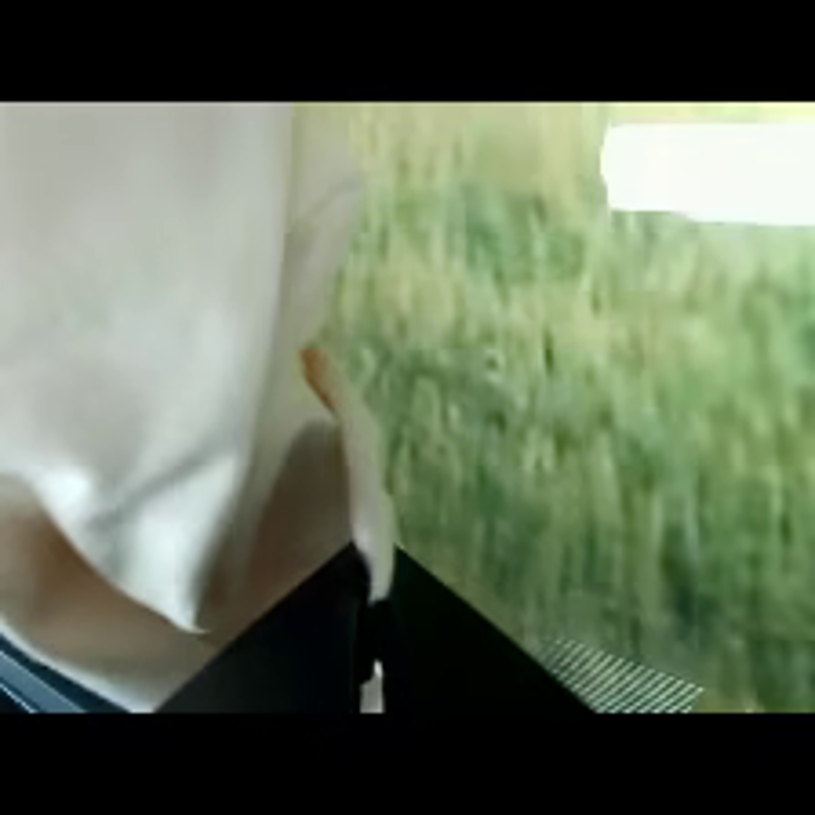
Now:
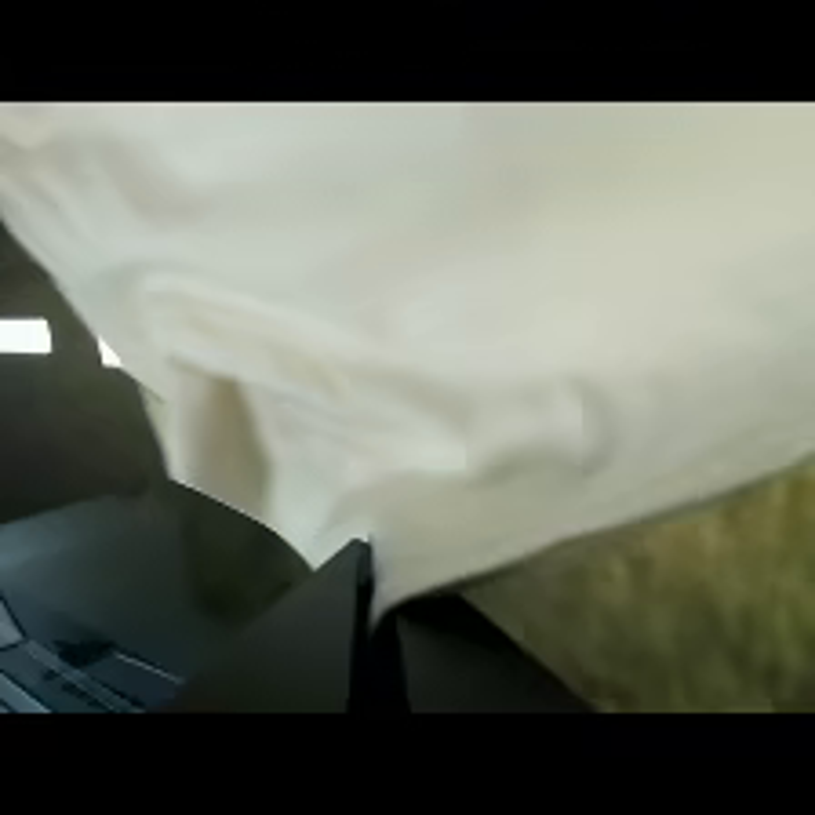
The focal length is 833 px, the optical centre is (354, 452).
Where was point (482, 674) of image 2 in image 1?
on the gripper
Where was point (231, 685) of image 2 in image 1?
on the gripper
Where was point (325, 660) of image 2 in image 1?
on the gripper
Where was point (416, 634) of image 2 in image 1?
on the gripper
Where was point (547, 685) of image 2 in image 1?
on the gripper
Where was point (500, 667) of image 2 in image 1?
on the gripper
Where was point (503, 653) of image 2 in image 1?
on the gripper
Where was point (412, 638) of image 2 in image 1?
on the gripper
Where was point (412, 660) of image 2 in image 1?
on the gripper
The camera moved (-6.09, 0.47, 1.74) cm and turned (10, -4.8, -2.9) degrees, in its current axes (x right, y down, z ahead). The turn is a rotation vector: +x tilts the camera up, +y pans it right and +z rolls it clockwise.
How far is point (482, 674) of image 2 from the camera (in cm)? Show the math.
In image 1: it moves with the camera, so can't triangulate
Depth by eye ≈ 12.9 cm
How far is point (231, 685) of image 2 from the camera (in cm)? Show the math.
In image 1: it moves with the camera, so can't triangulate
Depth by eye ≈ 13.0 cm
